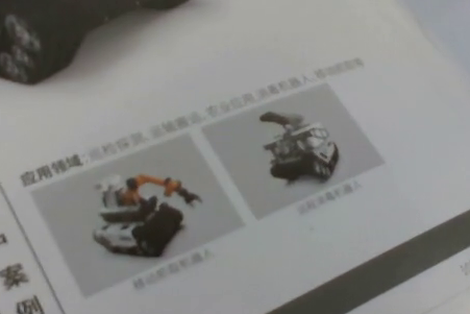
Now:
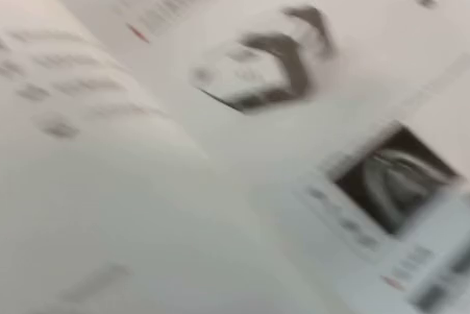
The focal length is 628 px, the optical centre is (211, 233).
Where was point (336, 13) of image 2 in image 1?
out of view
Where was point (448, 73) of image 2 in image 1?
out of view
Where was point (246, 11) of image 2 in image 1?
out of view
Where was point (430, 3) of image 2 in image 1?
out of view
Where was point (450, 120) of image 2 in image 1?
out of view
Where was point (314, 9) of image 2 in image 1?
out of view
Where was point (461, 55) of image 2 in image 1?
out of view
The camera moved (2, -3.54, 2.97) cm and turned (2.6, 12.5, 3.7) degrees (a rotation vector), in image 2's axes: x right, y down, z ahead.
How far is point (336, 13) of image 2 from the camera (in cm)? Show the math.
In image 1: out of view, so can't triangulate
Depth by eye: about 29.0 cm
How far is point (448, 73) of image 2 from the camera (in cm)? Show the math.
In image 1: out of view, so can't triangulate
Depth by eye: about 27.9 cm
